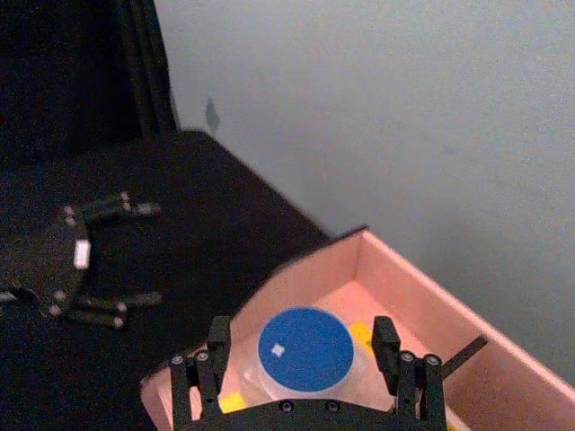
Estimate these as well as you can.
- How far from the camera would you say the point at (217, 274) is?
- about 17 inches
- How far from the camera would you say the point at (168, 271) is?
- about 17 inches
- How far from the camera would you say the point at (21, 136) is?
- about 27 inches
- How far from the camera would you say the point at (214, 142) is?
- about 28 inches
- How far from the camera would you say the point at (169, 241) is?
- about 19 inches
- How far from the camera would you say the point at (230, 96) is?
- about 23 inches
